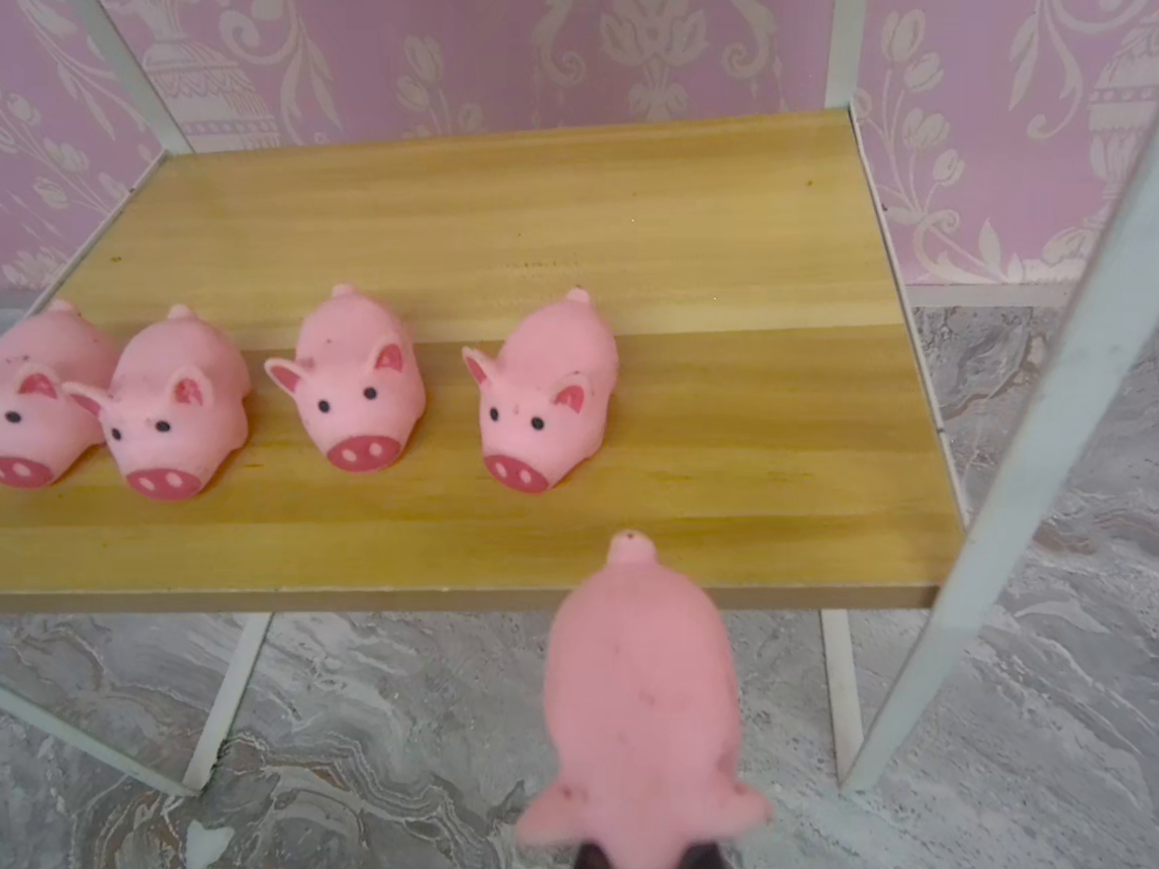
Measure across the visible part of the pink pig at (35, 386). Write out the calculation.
True size ≈ 3.8 cm
Edge pixels: (4, 334), (77, 458)
Size in pixels = sqrt((77 - 4)^2 + (458 - 334)^2) = 144 px
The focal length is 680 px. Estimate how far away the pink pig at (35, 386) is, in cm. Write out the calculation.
Distance from the camera = focal length * true size / size in pixels = 680 * 3.8 / 144 = 17.9 cm
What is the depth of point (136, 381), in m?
0.171
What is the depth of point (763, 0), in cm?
35.0
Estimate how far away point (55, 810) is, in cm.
29.8
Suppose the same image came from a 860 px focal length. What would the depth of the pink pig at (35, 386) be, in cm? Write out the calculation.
Distance from the camera = focal length * true size / size in pixels = 860 * 3.8 / 144 = 22.7 cm
